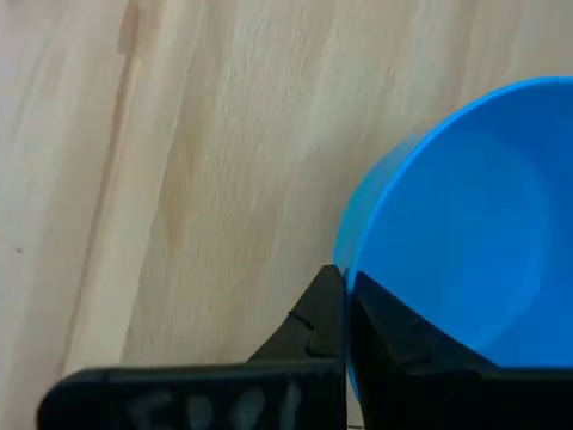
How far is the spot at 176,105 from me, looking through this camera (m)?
0.282 m.
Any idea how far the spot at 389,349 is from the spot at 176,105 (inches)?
10.2 in.
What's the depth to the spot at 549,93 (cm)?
11.3 cm.
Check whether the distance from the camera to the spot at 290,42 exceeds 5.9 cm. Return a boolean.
True
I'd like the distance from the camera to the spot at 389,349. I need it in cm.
6.4 cm.
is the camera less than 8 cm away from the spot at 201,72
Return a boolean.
False
